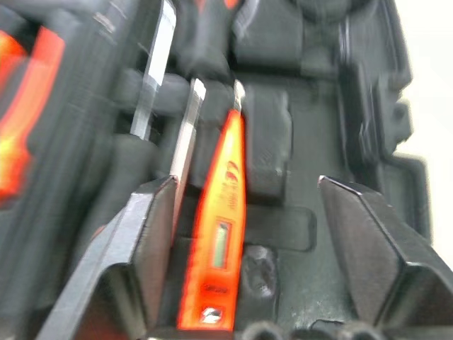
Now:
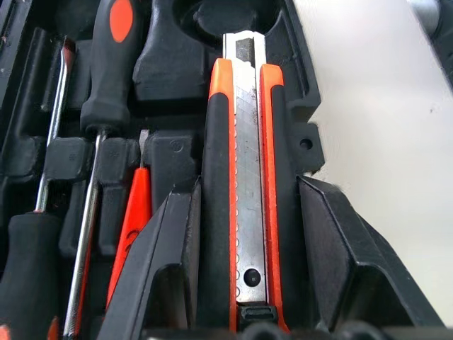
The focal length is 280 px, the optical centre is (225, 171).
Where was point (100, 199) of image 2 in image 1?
[198, 134]
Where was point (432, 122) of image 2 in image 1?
out of view
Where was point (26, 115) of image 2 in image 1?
[131, 51]
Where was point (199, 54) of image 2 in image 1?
[298, 23]
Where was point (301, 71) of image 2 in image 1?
[395, 54]
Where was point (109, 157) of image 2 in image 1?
[209, 99]
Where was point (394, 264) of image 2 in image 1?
on the gripper
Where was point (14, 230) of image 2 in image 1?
[117, 147]
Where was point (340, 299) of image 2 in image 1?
on the gripper
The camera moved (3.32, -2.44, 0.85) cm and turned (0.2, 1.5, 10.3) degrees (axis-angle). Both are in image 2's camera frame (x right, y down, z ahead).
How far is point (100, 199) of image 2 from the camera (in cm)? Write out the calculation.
Match in image 1: (198, 134)
Lens distortion: small
With the camera's turn undone = (198, 134) rotated by (-0.2, -1.5, -10.3) degrees = (185, 141)
Shift in x = 185 - 100 = 85 px
Pixels from centre = 185 - 225 = -40 px
Depth = (focal length · move right - pixels from centre · move ahead) / shift = (280 · 3.32 - (-40) · 0.85) / 85 = (929.6 - (-34)) / 85 = 963.6 / 85 = 11.3 cm
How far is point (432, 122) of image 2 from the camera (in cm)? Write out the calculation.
Match in image 1: out of view, so can't triangulate
Depth ≈ 14.4 cm
